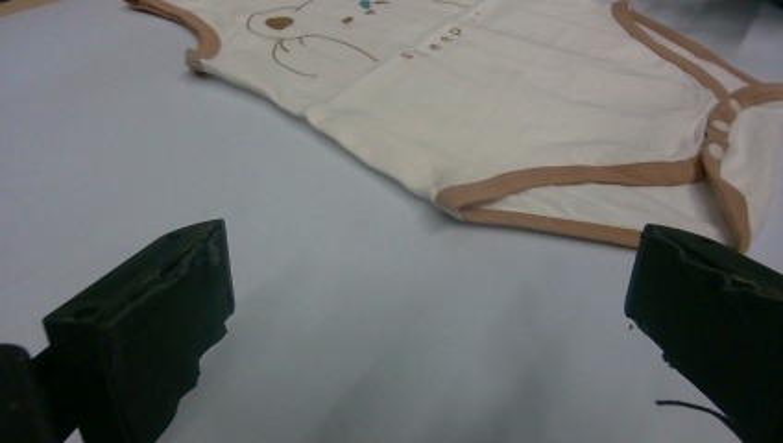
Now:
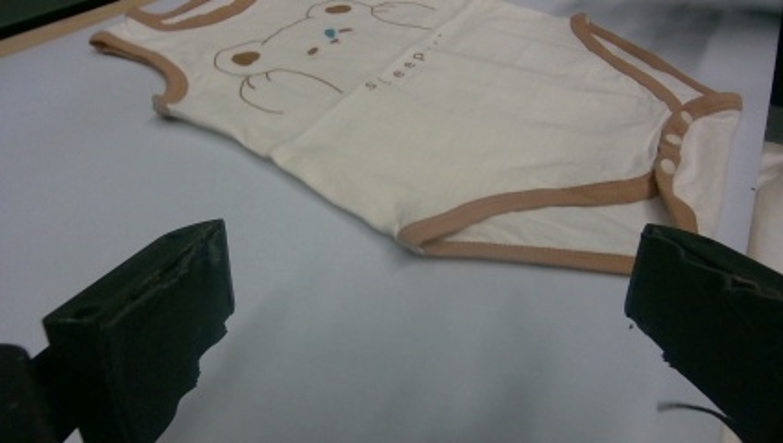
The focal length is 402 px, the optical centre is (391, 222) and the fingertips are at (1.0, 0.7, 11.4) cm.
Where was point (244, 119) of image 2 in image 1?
[278, 79]
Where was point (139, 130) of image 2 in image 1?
[169, 84]
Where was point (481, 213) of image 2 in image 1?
[519, 184]
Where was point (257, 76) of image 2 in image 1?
[291, 40]
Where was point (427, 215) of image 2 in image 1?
[465, 181]
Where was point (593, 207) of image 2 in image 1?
[636, 187]
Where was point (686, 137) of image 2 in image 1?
[734, 125]
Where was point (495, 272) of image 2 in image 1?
[534, 242]
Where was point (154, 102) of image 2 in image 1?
[186, 57]
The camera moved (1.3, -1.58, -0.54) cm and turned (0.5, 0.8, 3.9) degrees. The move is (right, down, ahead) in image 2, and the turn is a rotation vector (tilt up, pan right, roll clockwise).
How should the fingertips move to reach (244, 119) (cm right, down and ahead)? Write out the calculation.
In image 1: (278, 79)
Lens distortion: small
Without the rotation = (278, 79) rotated by (-0.5, -0.8, -3.9) degrees = (263, 91)
Shift in y = 91 - 119 = -28 px
Pixels from centre = 91 - 222 = -131 px
Depth = (focal length * move down - pixels from centre * move ahead) / shift = (402 * (-1.58) - (-131) * (-0.54)) / (-28) = (-635.16 - 70.74) / (-28) = -705.9 / (-28) = 25.2 cm
Right of the camera = (x - centre x) * depth / focal length = (244 - 391) * 25.2 / 402 = -9.2 cm
Down from the camera = (y - centre y) * depth / focal length = (119 - 222) * 25.2 / 402 = -6.5 cm
From the fingertips = (right, down, depth) - fingertips = (-9.2, -6.5, 25.2) - (1.0, 0.7, 11.4) = (-10.2, -7.2, 13.8) cm
Would the fingertips close on that exact spot? no
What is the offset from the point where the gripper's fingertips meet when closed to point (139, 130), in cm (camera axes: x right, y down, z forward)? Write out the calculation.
In image 1: (169, 84)
Lens distortion: small
Without the rotation = (169, 84) rotated by (-0.5, -0.8, -3.9) degrees = (153, 102)
Shift in y = 102 - 130 = -28 px
Pixels from centre = 102 - 222 = -120 px
Depth = (focal length * move down - pixels from centre * move ahead) / shift = (402 * (-1.58) - (-120) * (-0.54)) / (-28) = (-635.16 - 64.8) / (-28) = -699.96 / (-28) = 25.0 cm
Right of the camera ≈ -15.8 cm
Down from the camera ≈ -5.8 cm
From the fingertips = (right, down, depth) - fingertips = (-15.8, -5.8, 25.0) - (1.0, 0.7, 11.4) = (-16.8, -6.5, 13.6) cm
Would the fingertips close on that exact spot? no
